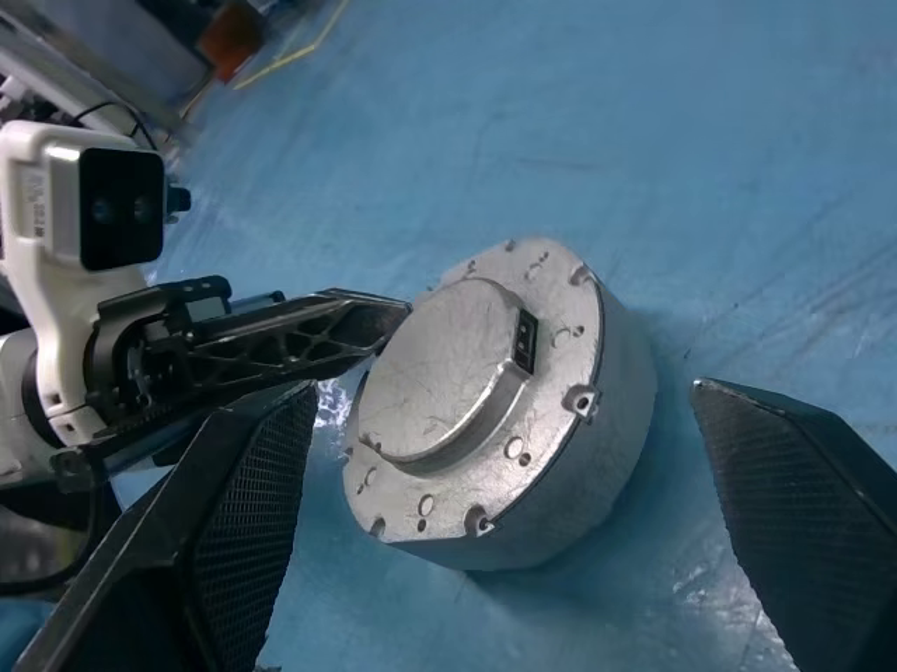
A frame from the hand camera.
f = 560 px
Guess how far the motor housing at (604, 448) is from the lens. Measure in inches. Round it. 5
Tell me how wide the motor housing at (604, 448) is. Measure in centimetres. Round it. 8
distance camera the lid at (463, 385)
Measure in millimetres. 137
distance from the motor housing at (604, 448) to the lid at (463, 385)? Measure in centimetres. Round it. 4
